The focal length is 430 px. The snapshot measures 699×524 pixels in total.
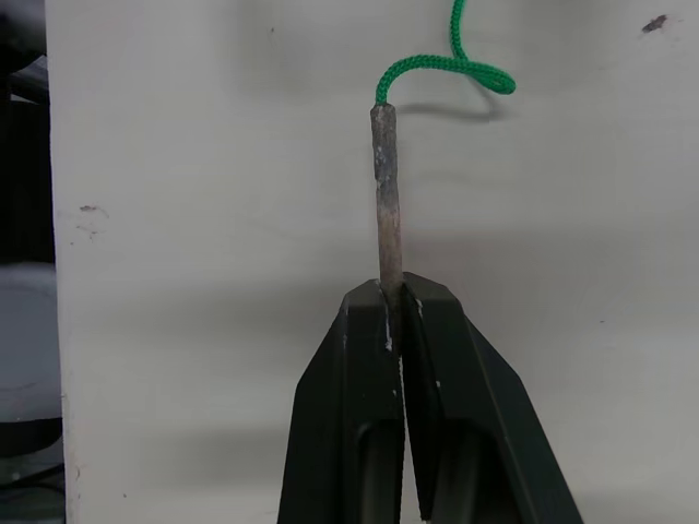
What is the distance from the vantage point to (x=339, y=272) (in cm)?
11.0

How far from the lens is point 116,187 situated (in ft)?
0.380

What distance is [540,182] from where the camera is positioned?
0.366 ft

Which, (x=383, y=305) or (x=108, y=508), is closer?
(x=383, y=305)

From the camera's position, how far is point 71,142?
11.8cm

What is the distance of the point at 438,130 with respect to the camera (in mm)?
113

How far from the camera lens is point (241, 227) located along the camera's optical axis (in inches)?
4.44

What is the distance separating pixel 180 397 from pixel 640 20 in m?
0.160

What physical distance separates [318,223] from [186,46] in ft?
0.208

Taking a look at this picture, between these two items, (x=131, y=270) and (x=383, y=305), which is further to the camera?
(x=131, y=270)

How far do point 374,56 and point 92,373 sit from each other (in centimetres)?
11.2

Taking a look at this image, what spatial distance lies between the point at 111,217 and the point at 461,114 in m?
0.098

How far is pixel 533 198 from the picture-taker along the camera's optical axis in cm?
11.1

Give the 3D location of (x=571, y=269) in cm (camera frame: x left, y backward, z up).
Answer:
(-5.7, -10.9, -0.3)

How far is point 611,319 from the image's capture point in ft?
0.351

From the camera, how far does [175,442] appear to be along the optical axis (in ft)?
0.352

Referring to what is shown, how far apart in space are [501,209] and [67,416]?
0.408 ft

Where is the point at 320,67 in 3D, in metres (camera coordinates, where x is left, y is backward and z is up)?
(0.008, -0.116, 0.052)

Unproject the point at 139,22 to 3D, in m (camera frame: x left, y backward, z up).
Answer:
(0.060, -0.120, 0.067)
